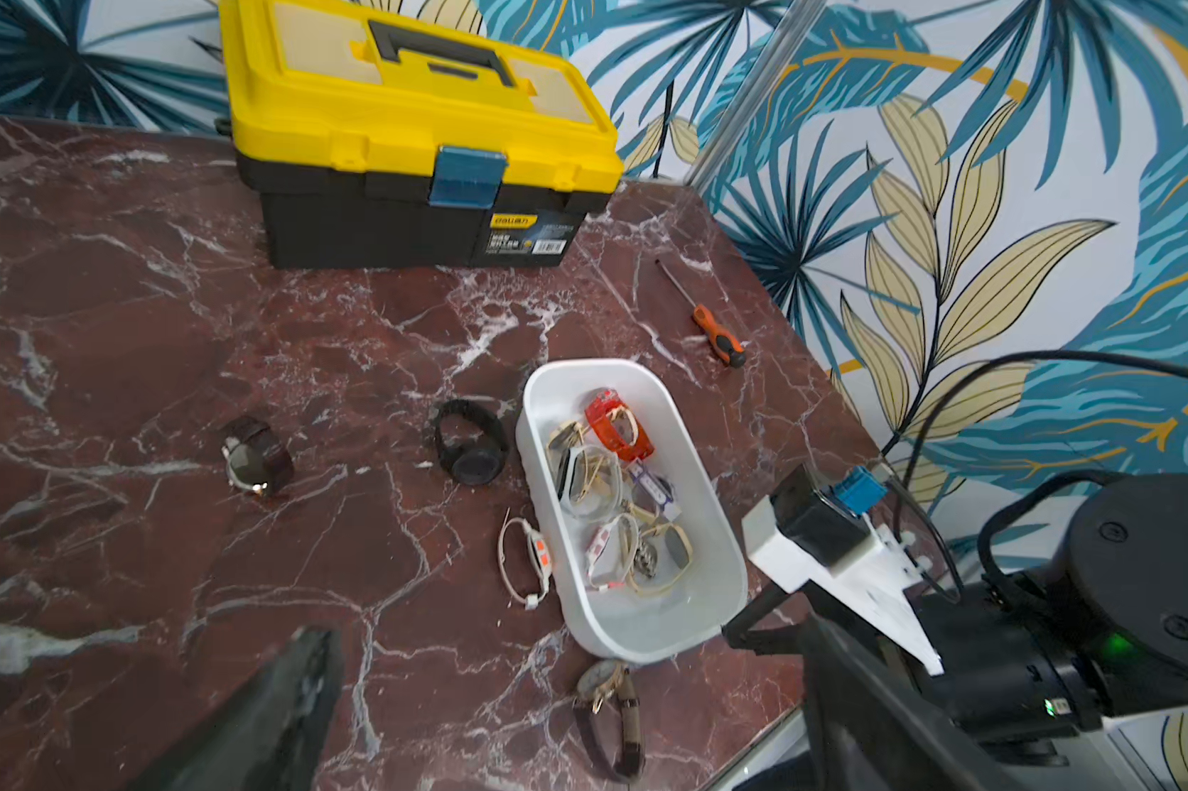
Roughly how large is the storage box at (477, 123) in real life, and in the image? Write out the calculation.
True span ≈ 34.0 cm
Edge pixels: (231, 123), (611, 123)
Span in the image = 611 − 231 = 380 px
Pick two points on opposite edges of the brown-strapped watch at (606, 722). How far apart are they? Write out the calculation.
True span ≈ 4.7 cm
Edge pixels: (578, 725), (638, 719)
Span in the image = √((638 − 578)² + (725 − 719)²) = 60 px
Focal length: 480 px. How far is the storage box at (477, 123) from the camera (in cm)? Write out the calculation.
Distance from the camera = focal length × true span ÷ span in the image = 480 × 34.0 ÷ 380 = 42.9 cm
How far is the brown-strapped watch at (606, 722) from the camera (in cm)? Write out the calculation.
Distance from the camera = focal length × true span ÷ span in the image = 480 × 4.7 ÷ 60 = 37.6 cm
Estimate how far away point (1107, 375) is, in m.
0.535
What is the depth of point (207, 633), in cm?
30.2
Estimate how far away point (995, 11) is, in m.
0.575
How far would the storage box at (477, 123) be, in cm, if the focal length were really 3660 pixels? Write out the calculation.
Distance from the camera = focal length × true span ÷ span in the image = 3660 × 34.0 ÷ 380 = 327.5 cm
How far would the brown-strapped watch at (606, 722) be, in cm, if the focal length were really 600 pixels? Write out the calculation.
Distance from the camera = focal length × true span ÷ span in the image = 600 × 4.7 ÷ 60 = 47.0 cm
